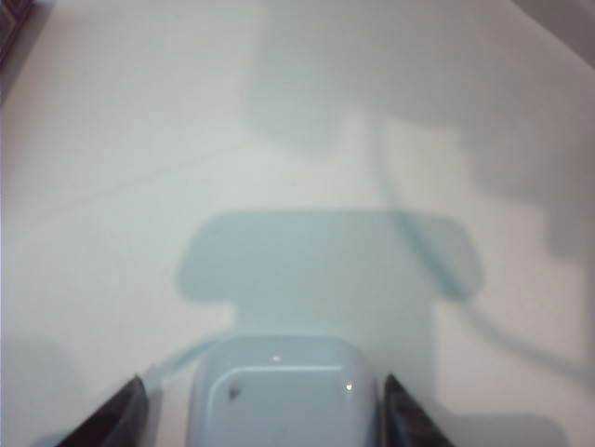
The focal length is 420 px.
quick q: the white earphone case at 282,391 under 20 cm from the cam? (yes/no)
yes

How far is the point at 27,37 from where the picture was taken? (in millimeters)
137 mm

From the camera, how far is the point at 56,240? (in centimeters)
11.8 cm

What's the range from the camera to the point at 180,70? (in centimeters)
13.7 cm

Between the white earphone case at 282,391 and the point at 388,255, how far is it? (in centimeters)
4.9 cm

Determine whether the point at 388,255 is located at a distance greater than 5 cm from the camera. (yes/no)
yes

